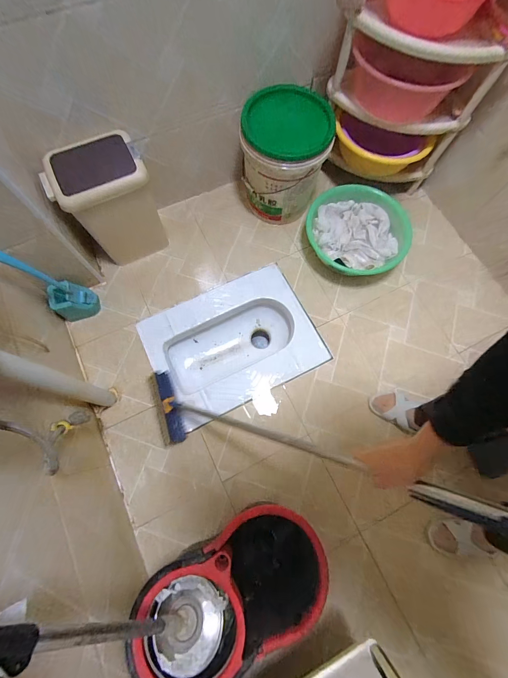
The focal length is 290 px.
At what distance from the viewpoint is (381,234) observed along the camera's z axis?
1.069 m

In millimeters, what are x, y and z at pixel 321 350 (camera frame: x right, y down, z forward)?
(232, 38, 1008)

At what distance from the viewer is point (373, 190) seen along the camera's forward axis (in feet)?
3.496

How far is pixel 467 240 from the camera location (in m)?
1.103

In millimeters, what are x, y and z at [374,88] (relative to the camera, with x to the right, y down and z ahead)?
(350, -728, 858)

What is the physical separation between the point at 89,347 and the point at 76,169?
0.538 m

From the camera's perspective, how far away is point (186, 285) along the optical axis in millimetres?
1086

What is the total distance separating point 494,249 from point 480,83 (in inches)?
20.47

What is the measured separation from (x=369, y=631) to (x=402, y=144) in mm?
1436

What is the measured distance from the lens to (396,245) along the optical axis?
1.056 m

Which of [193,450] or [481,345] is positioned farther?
[481,345]

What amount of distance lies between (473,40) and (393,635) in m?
1.559

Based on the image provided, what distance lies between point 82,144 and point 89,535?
96.3 centimetres

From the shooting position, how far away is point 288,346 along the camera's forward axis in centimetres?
101.2

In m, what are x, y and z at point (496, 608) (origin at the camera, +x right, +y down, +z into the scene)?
(0.666, 0.740, 0.809)

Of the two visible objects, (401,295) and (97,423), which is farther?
(401,295)

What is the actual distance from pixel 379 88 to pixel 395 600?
1444 millimetres

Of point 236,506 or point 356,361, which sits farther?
point 356,361

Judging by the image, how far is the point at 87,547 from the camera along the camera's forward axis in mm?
650

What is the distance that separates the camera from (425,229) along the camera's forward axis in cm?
111.4

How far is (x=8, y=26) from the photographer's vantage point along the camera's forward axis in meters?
0.578

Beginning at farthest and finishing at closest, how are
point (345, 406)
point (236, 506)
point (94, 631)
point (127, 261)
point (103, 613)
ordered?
point (127, 261), point (345, 406), point (236, 506), point (103, 613), point (94, 631)

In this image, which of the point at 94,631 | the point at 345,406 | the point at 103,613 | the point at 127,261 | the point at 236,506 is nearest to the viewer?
the point at 94,631
